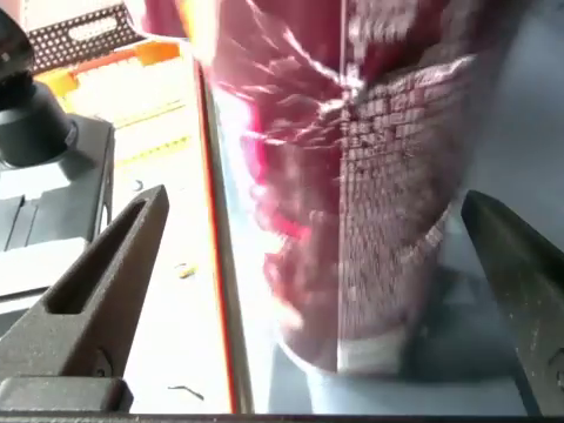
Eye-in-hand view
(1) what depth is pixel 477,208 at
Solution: Approx. 11.0 cm
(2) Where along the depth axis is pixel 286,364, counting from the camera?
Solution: Approx. 17.7 cm
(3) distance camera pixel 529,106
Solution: Approx. 25.3 cm
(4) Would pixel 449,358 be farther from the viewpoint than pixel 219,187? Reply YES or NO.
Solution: NO
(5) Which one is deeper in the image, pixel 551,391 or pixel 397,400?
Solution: Pixel 397,400
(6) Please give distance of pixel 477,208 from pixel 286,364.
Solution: Approx. 11.3 cm
